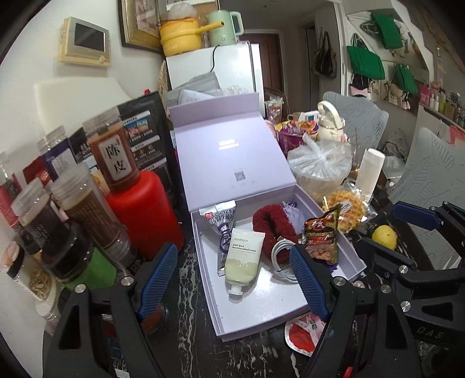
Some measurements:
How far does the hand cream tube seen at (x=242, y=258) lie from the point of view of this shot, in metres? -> 0.26 metres
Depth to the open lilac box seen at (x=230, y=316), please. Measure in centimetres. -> 22 centimetres
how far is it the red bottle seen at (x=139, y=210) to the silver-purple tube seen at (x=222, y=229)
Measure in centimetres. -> 13 centimetres
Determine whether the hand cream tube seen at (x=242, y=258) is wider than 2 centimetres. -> yes
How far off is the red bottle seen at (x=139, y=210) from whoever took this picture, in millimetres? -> 228 millimetres
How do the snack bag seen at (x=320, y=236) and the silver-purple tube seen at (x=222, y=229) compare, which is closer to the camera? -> the snack bag
